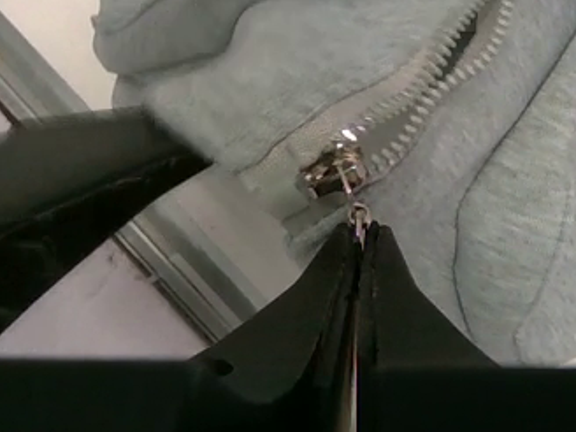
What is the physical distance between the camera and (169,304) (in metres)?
0.41

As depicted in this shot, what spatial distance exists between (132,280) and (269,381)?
38.5 cm

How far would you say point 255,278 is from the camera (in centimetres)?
39.8

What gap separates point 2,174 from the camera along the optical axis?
15.2 centimetres

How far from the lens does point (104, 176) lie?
0.15 meters

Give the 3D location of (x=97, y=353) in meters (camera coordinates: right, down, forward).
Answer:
(-0.107, 0.078, 0.432)

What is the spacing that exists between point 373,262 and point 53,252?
2.28 inches

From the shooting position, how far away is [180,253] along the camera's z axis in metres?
0.41

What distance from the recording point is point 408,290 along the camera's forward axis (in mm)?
106

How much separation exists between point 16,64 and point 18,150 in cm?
28.1

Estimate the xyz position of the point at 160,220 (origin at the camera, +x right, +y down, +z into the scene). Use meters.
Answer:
(-0.069, 0.002, 0.409)

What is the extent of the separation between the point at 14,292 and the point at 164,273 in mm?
284

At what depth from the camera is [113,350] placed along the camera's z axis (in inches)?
16.89

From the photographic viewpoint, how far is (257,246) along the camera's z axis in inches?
15.52

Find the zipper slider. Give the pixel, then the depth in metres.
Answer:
(329, 172), 0.148 metres
